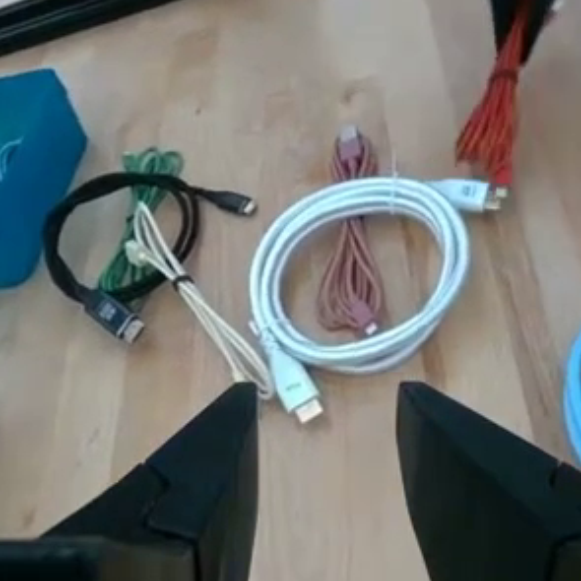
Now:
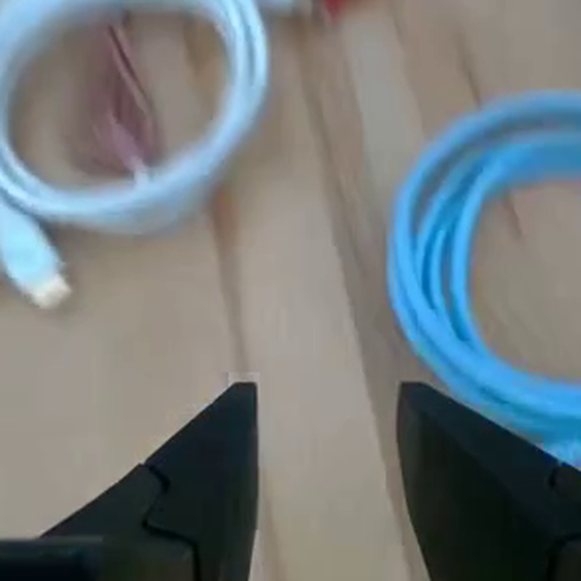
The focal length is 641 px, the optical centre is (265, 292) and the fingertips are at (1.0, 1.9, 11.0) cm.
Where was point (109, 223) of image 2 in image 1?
[348, 365]
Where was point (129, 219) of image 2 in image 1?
[362, 363]
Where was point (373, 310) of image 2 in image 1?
[555, 442]
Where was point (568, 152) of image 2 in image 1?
out of view
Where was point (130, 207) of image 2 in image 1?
[363, 354]
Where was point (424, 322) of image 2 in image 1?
out of view
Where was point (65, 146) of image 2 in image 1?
[319, 313]
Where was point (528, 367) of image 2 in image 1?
out of view
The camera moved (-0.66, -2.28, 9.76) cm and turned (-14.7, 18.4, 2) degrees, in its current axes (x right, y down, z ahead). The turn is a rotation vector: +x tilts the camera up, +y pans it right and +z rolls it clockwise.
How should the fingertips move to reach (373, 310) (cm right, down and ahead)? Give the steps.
Same point in image 1: (555, 442)
Lens distortion: small
Corrected for the turn = (555, 442) rotated by (14.7, -18.4, -2) degrees = (329, 263)
Shift in y = 263 - 310 = -47 px
Pixels from centre = 263 - 292 = -29 px
Depth = (focal length × move down - pixels from centre × move ahead) / shift = (641 × (-2.28) - (-29) × 9.76) / (-47) = (-1461.48 - (-283.04)) / (-47) = -1178.44 / (-47) = 25.1 cm
Right of the camera = (x - centre x) × depth / focal length = (373 - 265) × 25.1 / 641 = 4.2 cm
Down from the camera = (y - centre y) × depth / focal length = (310 - 292) × 25.1 / 641 = 0.7 cm
From the fingertips = (right, down, depth) - fingertips = (4.2, 0.7, 25.1) - (1.0, 1.9, 11.0) = (3.2, -1.2, 14.1) cm
If I closed now, would that point be between the fingertips? no
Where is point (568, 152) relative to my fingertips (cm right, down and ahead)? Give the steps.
Same point in image 1: out of view, so can't triangulate
Depth by eye ≈ 25.1 cm
Right of the camera = (x - centre x) × depth / focal length = (568 - 265) × 25.1 / 641 = 11.9 cm
Down from the camera = (y - centre y) × depth / focal length = (152 - 292) × 25.1 / 641 = -5.5 cm
From the fingertips = (right, down, depth) - fingertips = (11.9, -5.5, 25.1) - (1.0, 1.9, 11.0) = (10.9, -7.4, 14.1) cm
If I closed now, would that point be between the fingertips? no
